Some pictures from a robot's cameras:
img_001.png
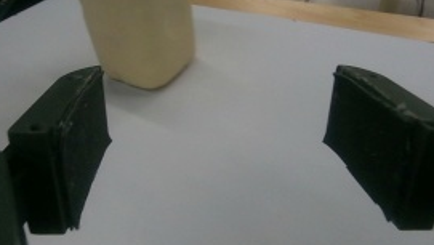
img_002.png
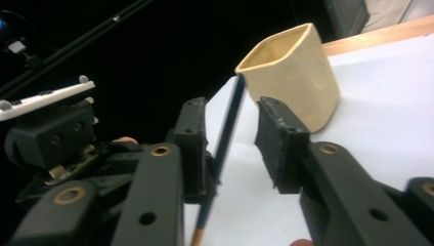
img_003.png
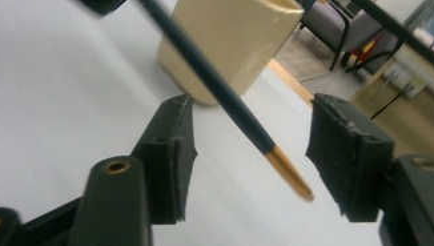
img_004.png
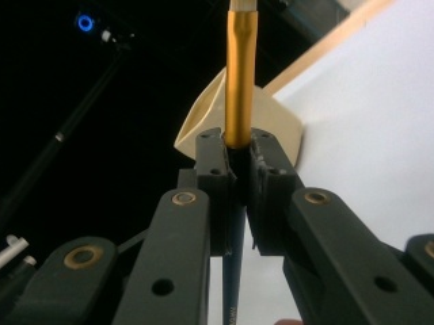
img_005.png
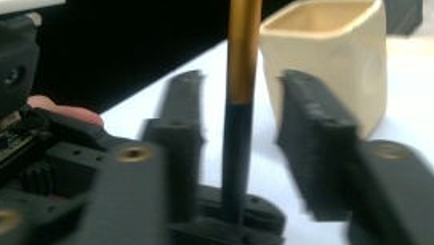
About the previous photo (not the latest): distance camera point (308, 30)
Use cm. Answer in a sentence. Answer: Point (308, 30) has a depth from the camera of 150.2 cm.
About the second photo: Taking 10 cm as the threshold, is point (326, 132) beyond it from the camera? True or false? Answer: True.
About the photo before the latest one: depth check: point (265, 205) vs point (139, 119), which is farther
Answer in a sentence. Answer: Of point (265, 205) and point (139, 119), the one with the larger depth is point (139, 119).
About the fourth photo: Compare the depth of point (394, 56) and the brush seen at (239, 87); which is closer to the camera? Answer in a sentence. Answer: Between point (394, 56) and the brush seen at (239, 87), the lens is nearest to the brush seen at (239, 87).
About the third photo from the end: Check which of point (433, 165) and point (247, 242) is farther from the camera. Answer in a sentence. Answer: Between point (433, 165) and point (247, 242), the object deeper in the scene is point (247, 242).
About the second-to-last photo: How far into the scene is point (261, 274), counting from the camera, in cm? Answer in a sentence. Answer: From where the picture was taken, point (261, 274) is about 26.3 cm away.
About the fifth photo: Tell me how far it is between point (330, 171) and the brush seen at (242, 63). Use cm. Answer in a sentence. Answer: The vector from point (330, 171) to the brush seen at (242, 63) has a length of 3.4 cm.
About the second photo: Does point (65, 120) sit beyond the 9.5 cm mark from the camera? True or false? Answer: True.
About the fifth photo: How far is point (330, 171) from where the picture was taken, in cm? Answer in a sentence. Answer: The camera sees point (330, 171) at a depth of 8.0 cm.
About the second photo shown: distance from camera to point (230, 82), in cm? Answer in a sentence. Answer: The distance from the camera to point (230, 82) comes out to 58.8 cm.
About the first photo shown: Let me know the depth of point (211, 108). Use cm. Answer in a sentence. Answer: The distance between the lens and point (211, 108) is 31.8 cm.
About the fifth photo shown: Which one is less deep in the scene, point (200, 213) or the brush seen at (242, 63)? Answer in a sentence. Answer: Looking at point (200, 213) and the brush seen at (242, 63), the camera sits closer to the brush seen at (242, 63).
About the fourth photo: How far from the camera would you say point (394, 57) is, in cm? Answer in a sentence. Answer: The range from the camera to point (394, 57) is 26.9 cm.
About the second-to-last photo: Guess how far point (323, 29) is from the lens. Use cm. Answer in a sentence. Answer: Measured from the camera, point (323, 29) is 161.6 cm away.
